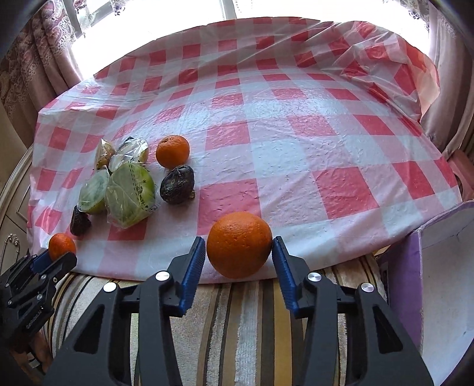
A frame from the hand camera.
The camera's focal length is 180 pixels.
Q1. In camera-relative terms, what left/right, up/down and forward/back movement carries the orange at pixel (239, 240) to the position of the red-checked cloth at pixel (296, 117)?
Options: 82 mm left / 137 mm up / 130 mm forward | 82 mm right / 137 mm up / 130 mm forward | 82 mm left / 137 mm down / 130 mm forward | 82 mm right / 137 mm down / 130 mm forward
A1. 82 mm right / 137 mm up / 130 mm forward

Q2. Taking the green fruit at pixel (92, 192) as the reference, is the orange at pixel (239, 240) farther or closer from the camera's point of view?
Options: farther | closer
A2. closer

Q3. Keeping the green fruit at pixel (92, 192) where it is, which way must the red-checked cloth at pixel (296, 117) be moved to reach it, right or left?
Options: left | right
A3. left

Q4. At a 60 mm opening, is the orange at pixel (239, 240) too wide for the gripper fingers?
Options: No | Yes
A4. No

